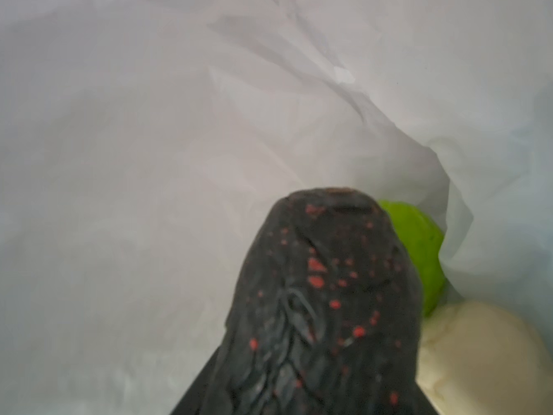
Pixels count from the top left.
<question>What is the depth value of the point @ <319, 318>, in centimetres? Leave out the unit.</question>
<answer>5.6</answer>
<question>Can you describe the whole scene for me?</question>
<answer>A dark, rounded shape with red flecks rises from the bottom edge in front of a crumpled white sheet or bag. Behind it on the right are part of a bright lime-green object and a smooth, cream-coloured rounded object.</answer>
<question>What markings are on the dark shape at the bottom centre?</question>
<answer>It has scattered red spots and flecks.</answer>
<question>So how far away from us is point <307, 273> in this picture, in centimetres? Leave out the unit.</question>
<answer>6.0</answer>
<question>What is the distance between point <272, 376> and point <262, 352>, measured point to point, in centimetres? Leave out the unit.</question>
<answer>0.5</answer>
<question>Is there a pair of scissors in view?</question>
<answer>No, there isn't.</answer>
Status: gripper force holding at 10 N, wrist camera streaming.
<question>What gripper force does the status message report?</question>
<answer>The reported gripper force is 10 N.</answer>
